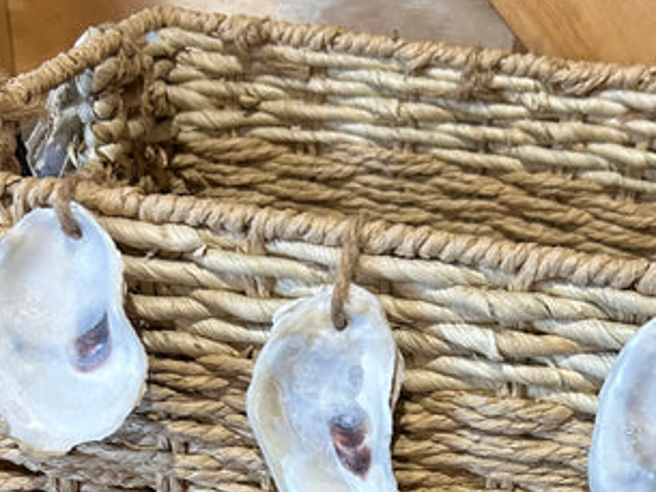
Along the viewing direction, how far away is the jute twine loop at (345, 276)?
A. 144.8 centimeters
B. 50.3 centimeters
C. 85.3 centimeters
B.
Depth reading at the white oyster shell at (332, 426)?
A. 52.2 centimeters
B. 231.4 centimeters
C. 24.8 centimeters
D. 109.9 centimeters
A.
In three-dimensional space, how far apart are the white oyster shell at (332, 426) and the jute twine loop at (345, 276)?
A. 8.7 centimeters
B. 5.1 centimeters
B.
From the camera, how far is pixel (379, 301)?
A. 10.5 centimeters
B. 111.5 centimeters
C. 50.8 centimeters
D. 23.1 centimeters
C.
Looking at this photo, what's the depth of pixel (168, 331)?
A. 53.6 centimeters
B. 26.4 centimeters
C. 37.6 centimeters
A.
